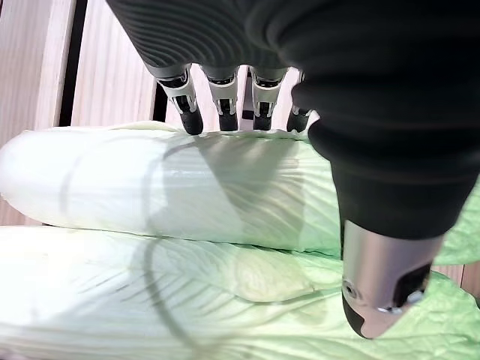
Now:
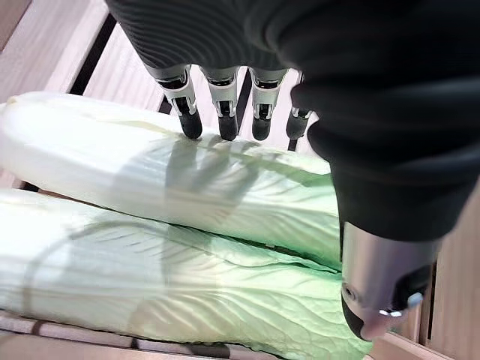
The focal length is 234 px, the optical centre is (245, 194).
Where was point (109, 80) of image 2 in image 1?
[95, 73]
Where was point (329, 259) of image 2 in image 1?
hidden
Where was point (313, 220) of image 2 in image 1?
hidden
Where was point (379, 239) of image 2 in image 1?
on the gripper
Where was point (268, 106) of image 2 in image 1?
on the gripper
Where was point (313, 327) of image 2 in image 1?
out of view
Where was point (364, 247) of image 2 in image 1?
on the gripper
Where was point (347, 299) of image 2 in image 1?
on the gripper
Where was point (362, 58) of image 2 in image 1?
on the gripper
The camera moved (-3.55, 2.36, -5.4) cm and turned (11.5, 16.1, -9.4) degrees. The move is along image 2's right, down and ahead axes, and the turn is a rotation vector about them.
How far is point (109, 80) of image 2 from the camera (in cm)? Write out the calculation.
Same point in image 1: (95, 73)
Lens distortion: small
Corrected for the turn = (95, 73) rotated by (-11.5, -16.1, 9.4) degrees = (27, 76)
Disparity in x = 27 - 109 = -82 px
Pixels from centre = 27 - 245 = -218 px
Depth = (focal length * move right - pixels from centre * move ahead) / disparity = (234 * (-3.55) - (-218) * (-5.4)) / (-82) = (-830.7 - 1177.2) / (-82) = -2007.9 / (-82) = 24.5 cm
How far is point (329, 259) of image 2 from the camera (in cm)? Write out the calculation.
Same point in image 1: hidden, so can't triangulate
Estimated depth: about 16.1 cm
